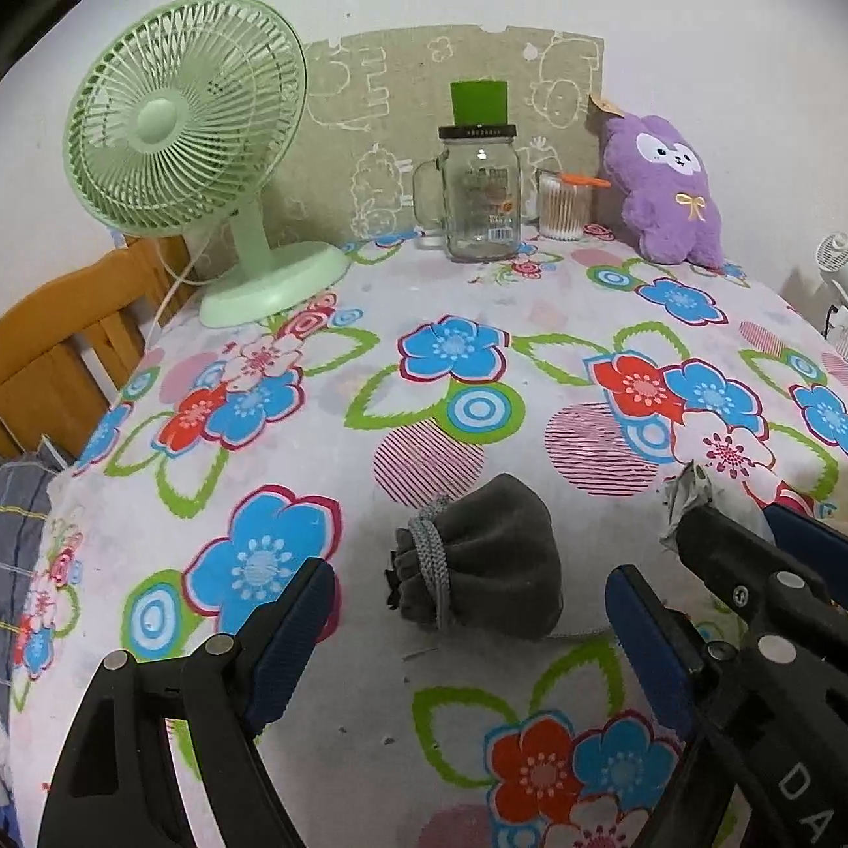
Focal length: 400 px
Input: The grey drawstring pouch is not as close as the purple plush toy to which side edge of the photo, left or right?
Output: Right.
Input: After turning the image 90 degrees counterclockwise, is the purple plush toy above or below the grey drawstring pouch?
Output: Above.
Input: If a second camera were placed far out along the first camera's view direction, facing back at it, which object would it see as more distant, the grey drawstring pouch or the purple plush toy?
Output: The grey drawstring pouch.
Input: Would the horizontal pixel coordinate of the centre be smaller than that of the cotton-swab holder located at (563, 205)?
Output: Yes.
Input: To bring the camera into contact with one of the grey drawstring pouch or the purple plush toy, which needs less travel?
Output: The grey drawstring pouch.
